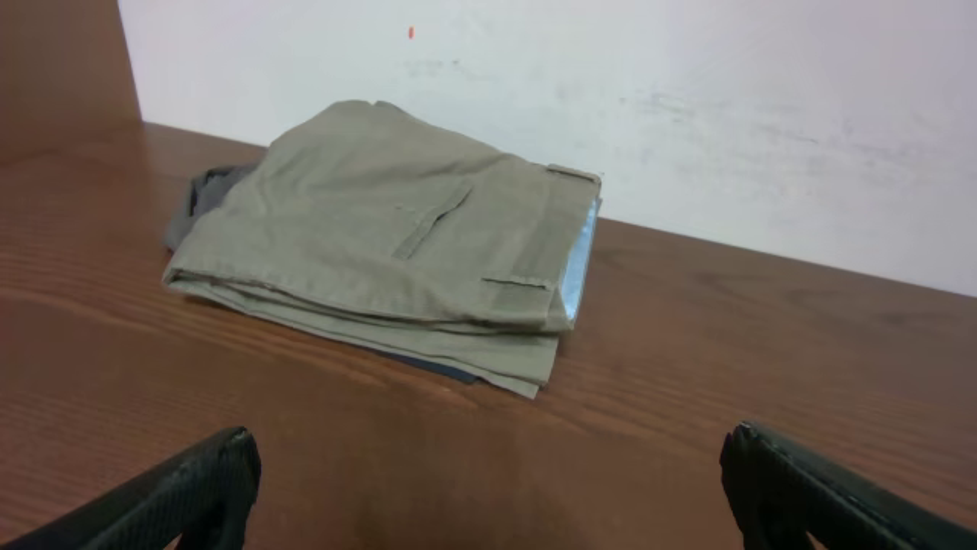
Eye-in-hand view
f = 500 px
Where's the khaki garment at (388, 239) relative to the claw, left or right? Left.
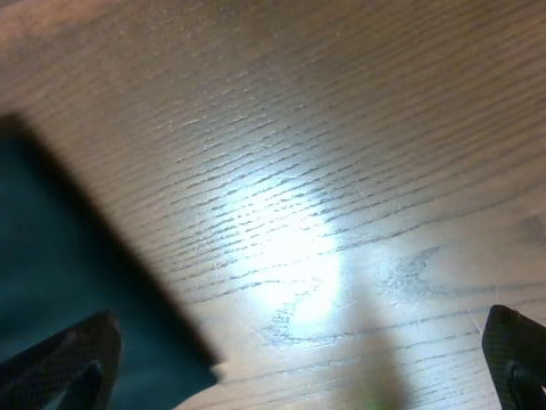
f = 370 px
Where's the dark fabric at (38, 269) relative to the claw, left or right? Left.
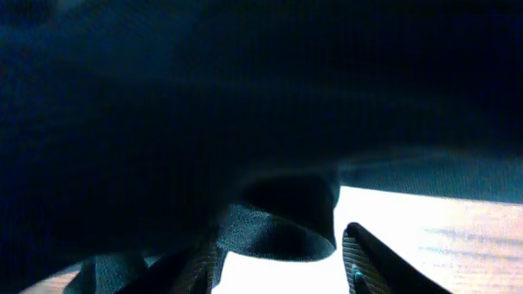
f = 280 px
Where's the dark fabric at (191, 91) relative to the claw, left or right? Left.
